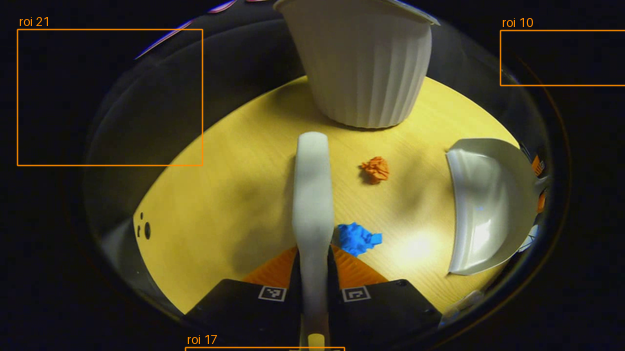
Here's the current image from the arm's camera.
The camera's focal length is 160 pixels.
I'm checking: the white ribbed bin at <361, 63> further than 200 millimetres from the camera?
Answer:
Nope
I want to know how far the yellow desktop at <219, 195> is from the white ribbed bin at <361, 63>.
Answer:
Roughly 256 millimetres
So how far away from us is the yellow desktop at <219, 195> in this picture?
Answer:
Roughly 198 millimetres
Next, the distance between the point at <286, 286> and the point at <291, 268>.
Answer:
Roughly 23 millimetres
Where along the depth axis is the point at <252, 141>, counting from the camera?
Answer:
Roughly 234 millimetres
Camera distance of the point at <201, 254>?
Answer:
Roughly 161 millimetres
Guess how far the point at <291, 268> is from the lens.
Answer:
Roughly 96 millimetres
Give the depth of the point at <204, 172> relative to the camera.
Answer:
Roughly 223 millimetres
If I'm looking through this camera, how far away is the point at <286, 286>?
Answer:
Roughly 73 millimetres
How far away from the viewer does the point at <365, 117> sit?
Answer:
Roughly 190 millimetres
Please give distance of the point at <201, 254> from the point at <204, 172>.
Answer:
Roughly 155 millimetres
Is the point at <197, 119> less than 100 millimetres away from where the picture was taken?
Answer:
Nope
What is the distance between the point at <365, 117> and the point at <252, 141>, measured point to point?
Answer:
Roughly 177 millimetres
